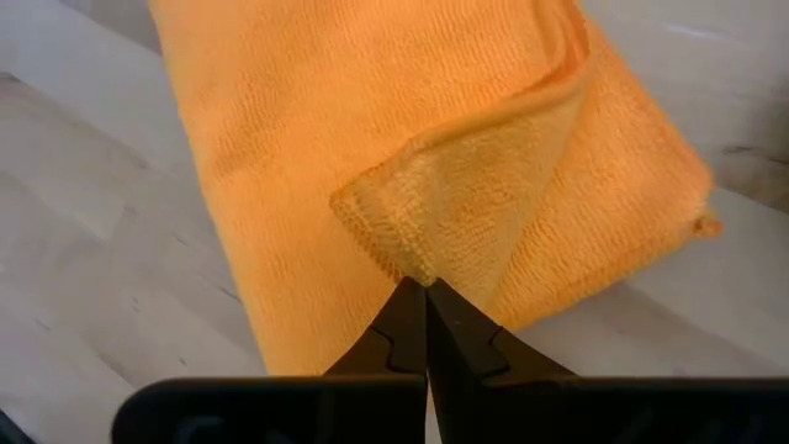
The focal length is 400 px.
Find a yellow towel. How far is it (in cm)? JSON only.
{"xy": [434, 139], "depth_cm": 12.0}
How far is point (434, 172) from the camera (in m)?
0.118
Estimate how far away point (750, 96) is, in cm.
12.0
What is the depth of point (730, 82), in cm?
12.1
